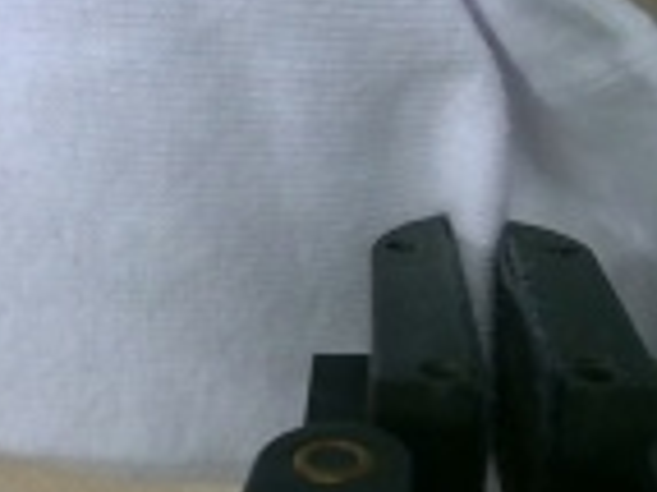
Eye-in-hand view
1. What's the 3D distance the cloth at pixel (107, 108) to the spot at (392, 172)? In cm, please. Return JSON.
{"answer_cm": 2.9}
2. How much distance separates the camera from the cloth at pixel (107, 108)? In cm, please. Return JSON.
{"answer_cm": 9.9}
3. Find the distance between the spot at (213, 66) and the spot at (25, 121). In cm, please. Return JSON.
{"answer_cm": 1.9}
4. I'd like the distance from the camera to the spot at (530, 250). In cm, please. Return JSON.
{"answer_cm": 8.9}
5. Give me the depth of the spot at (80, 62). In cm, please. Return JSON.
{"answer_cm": 9.9}
